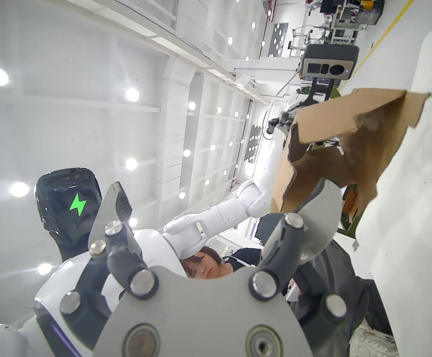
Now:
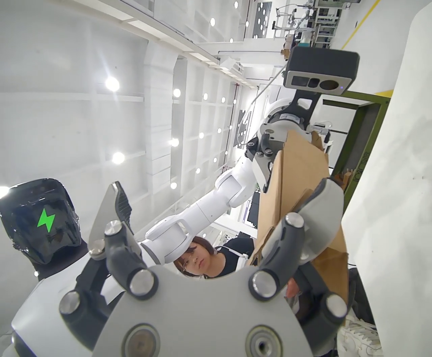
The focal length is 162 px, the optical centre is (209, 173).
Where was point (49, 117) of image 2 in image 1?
[71, 121]
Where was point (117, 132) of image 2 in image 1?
[133, 139]
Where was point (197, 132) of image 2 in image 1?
[209, 144]
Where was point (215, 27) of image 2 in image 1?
[232, 45]
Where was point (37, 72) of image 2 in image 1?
[64, 79]
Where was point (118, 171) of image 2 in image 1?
[130, 177]
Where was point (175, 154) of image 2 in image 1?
[186, 164]
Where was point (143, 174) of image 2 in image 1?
[154, 181]
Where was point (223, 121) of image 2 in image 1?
[235, 135]
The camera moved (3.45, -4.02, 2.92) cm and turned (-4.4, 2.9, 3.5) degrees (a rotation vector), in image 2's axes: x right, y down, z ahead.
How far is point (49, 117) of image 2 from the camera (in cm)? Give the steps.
In image 1: (71, 121)
Lens distortion: too large to triangulate
Estimated depth: about 269.4 cm
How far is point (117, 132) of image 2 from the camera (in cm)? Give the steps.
In image 1: (133, 139)
Lens distortion: small
With the camera's turn undone = (133, 139) rotated by (4.4, -2.9, -3.5) degrees = (119, 130)
Shift in x = 119 - 117 = 2 px, too small to triangulate
Estimated depth: about 365.0 cm
